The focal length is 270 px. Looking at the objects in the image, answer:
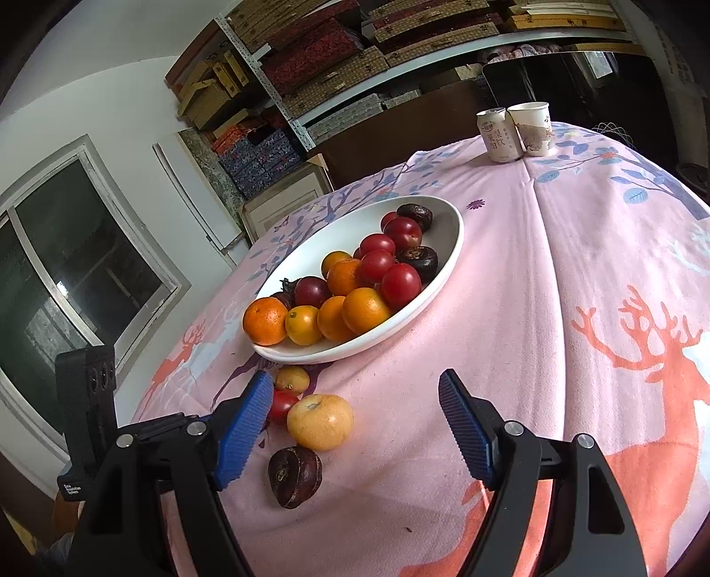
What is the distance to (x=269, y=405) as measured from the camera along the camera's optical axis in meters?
0.110

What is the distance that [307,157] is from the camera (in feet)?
4.130

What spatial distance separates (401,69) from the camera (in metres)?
0.851

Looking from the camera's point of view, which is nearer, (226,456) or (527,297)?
(226,456)

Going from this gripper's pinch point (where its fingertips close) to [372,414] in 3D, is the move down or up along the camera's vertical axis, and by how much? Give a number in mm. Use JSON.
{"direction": "down", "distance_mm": 39}

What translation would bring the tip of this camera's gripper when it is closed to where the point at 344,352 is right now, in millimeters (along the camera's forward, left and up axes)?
(60, 10, 2)

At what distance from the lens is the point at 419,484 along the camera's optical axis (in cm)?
12.1

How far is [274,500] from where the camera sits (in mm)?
150

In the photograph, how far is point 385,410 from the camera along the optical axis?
0.567 ft

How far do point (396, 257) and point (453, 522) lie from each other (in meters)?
0.211

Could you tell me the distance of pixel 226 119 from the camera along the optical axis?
1358 millimetres

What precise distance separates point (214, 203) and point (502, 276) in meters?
1.690

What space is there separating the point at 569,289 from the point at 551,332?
4.1cm

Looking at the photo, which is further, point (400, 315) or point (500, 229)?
point (500, 229)

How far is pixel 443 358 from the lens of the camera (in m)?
0.179

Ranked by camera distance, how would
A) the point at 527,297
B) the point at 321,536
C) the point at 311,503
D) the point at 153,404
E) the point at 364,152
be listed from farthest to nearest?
the point at 364,152
the point at 153,404
the point at 527,297
the point at 311,503
the point at 321,536

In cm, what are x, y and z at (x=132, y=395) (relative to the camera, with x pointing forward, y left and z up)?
(86.4, 101.4, -41.8)

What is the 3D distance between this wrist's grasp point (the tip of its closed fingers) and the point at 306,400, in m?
0.061

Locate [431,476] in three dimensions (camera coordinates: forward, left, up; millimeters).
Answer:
(121, -40, -93)

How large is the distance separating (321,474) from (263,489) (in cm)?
5.5

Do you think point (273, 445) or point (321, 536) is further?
point (273, 445)

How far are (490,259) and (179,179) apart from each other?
1663 mm

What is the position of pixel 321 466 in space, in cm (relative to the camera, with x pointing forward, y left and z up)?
(15.6, 2.4, -10.7)

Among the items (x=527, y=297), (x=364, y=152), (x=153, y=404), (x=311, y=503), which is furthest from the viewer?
(x=364, y=152)

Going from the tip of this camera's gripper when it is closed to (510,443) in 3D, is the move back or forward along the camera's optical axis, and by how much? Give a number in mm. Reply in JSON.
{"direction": "back", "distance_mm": 65}

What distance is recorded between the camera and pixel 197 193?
1.326 metres

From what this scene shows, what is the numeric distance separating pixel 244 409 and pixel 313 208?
66.5 cm
